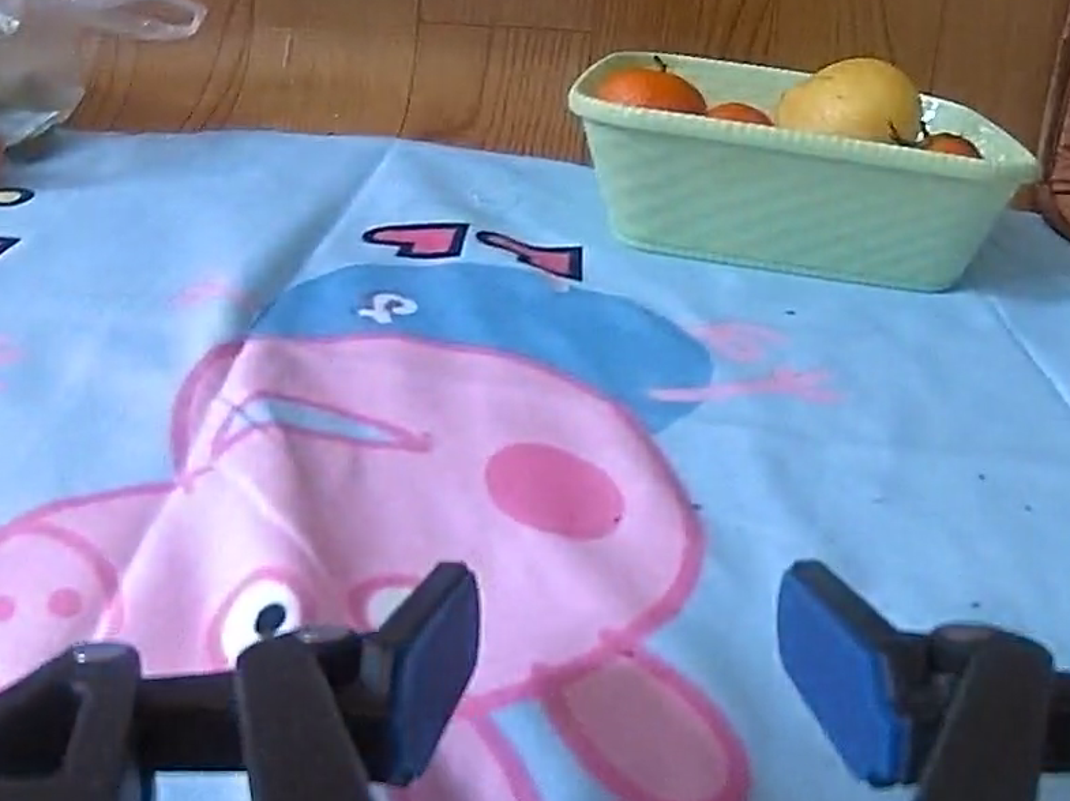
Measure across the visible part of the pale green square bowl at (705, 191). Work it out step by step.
True size ≈ 14.9 cm
Opposite edges: (588, 142), (1007, 203)
Size in the image = √((1007 - 588)² + (203 - 142)²) = 423 px
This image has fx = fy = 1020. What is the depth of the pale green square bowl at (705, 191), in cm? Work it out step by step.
Depth = focal length × true size / size in the image = 1020 × 14.9 / 423 = 35.9 cm
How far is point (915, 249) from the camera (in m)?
0.349
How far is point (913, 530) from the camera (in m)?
0.224
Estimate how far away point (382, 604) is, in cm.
18.4
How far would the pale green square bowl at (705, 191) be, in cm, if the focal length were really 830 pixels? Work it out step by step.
Depth = focal length × true size / size in the image = 830 × 14.9 / 423 = 29.2 cm
